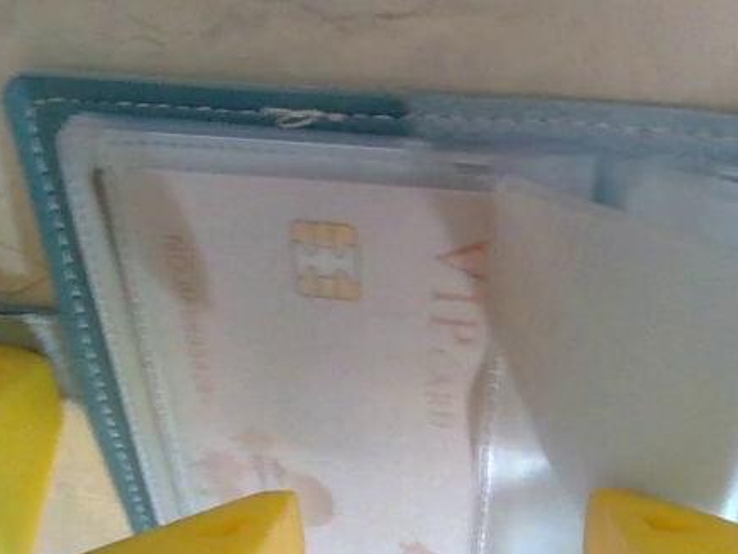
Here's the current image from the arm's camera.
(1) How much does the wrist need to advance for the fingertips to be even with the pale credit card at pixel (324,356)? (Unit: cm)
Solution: 1.4cm
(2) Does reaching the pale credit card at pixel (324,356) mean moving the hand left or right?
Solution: Left
